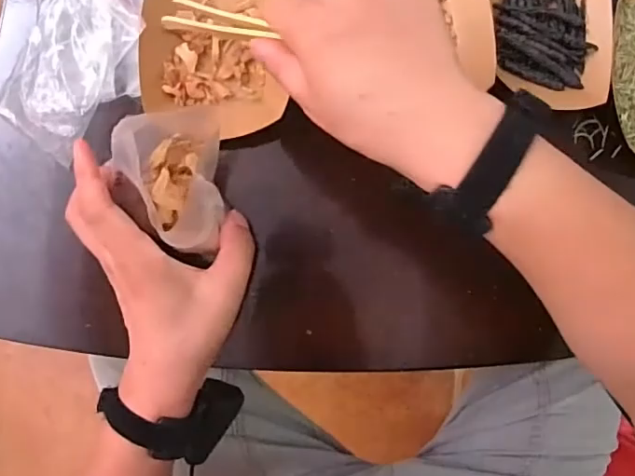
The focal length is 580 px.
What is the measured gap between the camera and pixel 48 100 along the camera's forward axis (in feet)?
1.305

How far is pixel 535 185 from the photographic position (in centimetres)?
26.5

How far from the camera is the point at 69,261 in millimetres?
417

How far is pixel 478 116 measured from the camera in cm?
26.8

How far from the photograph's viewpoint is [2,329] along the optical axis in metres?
0.404

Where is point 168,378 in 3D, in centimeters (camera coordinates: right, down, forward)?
(-9.4, 9.6, 36.1)

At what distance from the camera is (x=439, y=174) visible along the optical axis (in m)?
0.277

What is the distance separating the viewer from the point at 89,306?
0.415 m

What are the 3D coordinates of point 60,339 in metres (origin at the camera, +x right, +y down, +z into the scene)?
(-0.193, 0.086, 0.408)

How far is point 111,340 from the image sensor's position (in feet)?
1.377

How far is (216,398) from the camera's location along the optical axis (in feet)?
1.362
